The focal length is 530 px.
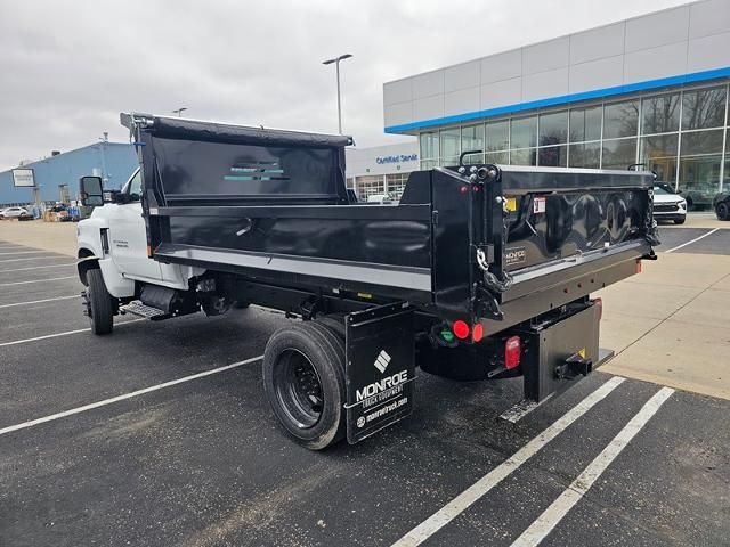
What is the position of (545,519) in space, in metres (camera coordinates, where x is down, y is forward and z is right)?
(1.31, 2.80, 0.96)

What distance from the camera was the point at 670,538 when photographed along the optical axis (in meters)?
2.63

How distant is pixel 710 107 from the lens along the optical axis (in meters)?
21.2

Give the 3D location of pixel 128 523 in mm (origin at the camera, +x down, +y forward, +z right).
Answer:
(1359, 2857, -1284)

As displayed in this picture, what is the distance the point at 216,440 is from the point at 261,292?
1369mm

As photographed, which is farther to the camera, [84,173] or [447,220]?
[84,173]

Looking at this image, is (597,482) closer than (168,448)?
Yes

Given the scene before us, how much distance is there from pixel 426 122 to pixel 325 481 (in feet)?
91.8

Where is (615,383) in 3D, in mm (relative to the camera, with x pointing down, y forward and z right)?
(975, 4664, 2217)

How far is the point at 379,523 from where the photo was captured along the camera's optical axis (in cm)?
280

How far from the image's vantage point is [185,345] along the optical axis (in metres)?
6.33

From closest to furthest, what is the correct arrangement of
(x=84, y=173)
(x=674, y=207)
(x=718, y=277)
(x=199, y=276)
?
1. (x=199, y=276)
2. (x=718, y=277)
3. (x=674, y=207)
4. (x=84, y=173)

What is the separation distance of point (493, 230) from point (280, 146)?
3.85 metres

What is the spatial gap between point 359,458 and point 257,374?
2028 mm

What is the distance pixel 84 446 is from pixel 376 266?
2.54m

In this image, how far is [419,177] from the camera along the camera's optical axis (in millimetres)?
2770

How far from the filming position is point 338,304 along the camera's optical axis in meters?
4.02

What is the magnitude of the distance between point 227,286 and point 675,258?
10784mm

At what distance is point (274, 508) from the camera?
2.95 metres

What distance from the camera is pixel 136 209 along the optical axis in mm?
5602

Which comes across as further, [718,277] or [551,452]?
[718,277]

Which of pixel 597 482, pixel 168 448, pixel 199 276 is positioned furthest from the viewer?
pixel 199 276

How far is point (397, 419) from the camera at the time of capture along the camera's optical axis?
350 cm
